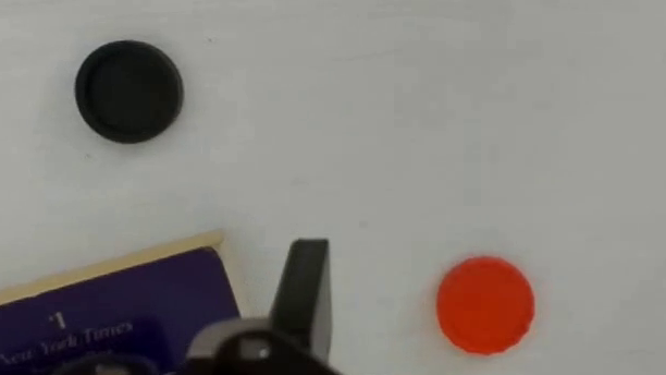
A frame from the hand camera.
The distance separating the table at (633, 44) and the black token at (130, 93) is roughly 16 cm.
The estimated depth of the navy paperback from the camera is 23 cm.
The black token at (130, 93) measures 3 cm across.
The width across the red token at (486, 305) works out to 3 cm.
